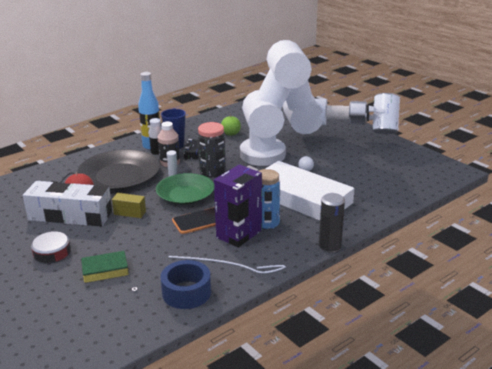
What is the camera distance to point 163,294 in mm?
1310

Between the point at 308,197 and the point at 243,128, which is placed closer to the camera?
the point at 308,197

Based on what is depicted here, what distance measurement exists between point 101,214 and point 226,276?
14.75 inches

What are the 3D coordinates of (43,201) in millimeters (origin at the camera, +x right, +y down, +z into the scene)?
(-499, 43, 1557)

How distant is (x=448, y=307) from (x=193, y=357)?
1.07 metres

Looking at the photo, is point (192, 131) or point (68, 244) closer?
point (68, 244)

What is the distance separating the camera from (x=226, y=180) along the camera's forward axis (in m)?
1.43

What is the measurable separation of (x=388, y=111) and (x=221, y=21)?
10.598ft

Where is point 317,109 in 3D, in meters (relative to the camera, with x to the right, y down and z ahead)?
(0.213, -0.222, 1.869)

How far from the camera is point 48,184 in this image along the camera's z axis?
5.257 ft

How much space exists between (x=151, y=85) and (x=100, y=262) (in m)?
0.66

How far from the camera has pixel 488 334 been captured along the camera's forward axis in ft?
8.10

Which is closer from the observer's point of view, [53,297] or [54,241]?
[53,297]

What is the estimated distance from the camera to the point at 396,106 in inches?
72.76

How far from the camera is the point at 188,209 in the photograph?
163.1 cm

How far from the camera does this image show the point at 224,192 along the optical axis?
143.1 centimetres

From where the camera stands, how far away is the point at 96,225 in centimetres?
156.5
